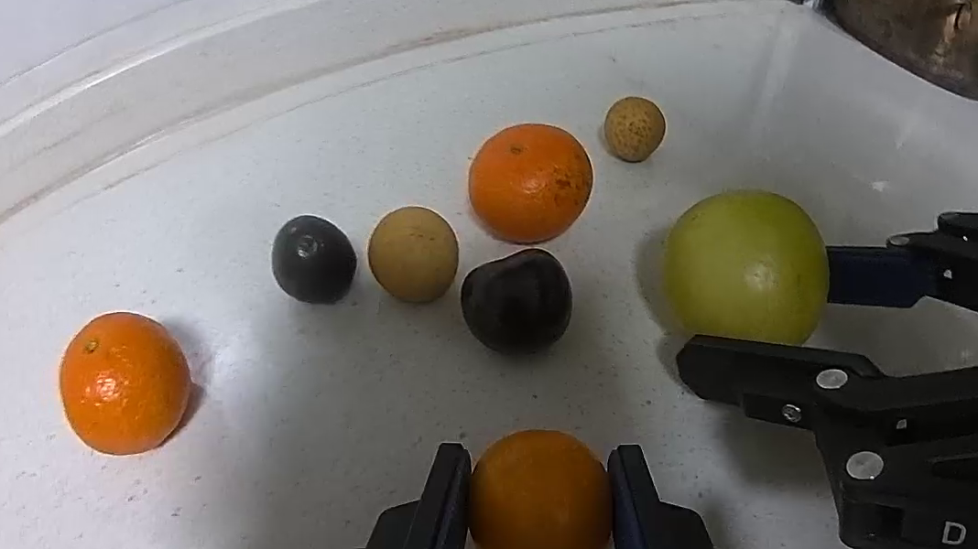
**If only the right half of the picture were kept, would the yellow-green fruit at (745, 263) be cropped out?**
no

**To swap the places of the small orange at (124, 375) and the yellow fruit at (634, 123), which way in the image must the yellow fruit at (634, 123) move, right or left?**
left

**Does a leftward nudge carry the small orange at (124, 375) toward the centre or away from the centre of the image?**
away from the centre

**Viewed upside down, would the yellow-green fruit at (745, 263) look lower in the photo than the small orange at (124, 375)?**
yes

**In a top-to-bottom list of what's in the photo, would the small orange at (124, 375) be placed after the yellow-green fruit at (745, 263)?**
yes

